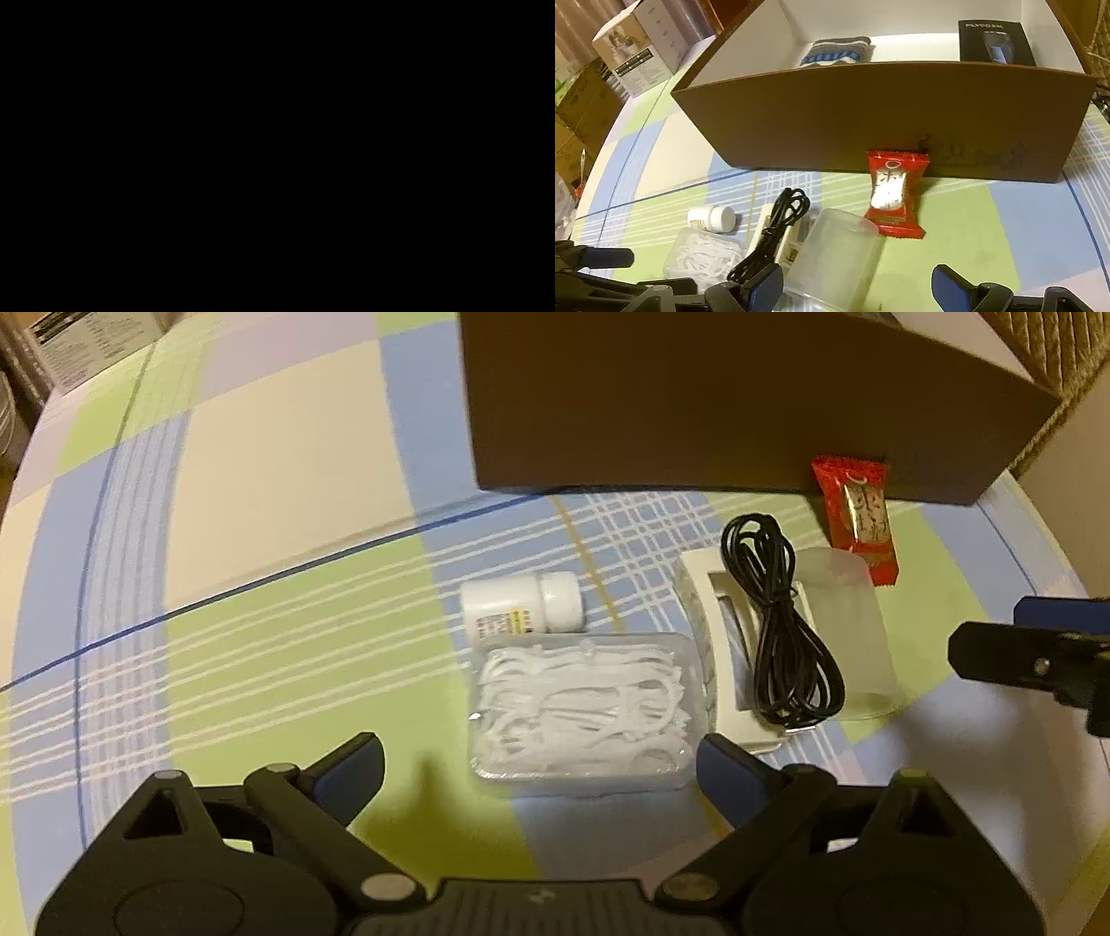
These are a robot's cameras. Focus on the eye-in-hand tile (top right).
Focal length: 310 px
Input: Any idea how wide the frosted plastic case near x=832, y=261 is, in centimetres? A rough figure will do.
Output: 6 cm
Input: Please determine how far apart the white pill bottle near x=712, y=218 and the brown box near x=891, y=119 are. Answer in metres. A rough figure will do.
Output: 0.19 m
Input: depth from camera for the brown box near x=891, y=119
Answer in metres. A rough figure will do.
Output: 0.22 m
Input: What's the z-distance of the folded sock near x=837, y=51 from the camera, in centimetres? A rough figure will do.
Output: 36 cm
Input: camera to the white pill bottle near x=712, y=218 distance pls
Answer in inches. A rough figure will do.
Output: 11 in
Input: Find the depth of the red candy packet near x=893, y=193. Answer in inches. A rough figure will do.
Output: 9 in
